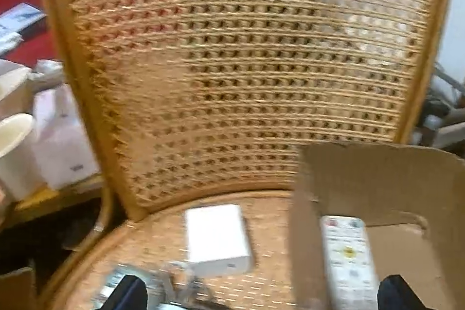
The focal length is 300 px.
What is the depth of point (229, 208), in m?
0.299
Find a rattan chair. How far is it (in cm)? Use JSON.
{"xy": [248, 47], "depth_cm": 25.2}
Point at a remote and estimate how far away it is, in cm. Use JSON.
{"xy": [350, 281], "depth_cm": 24.5}
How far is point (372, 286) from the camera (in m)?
0.242
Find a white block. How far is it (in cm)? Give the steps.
Pixel: (219, 239)
Edges: (186, 244), (248, 236)
Span in pixels = √((248 - 186)² + (244 - 236)²) = 63 px
Actual span ≈ 5.8 cm
Depth = focal length · actual span / span in pixels = 300 · 5.8 / 63 = 27.6 cm
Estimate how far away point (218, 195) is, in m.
0.357
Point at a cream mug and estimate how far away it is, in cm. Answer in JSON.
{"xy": [7, 159], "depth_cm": 27.3}
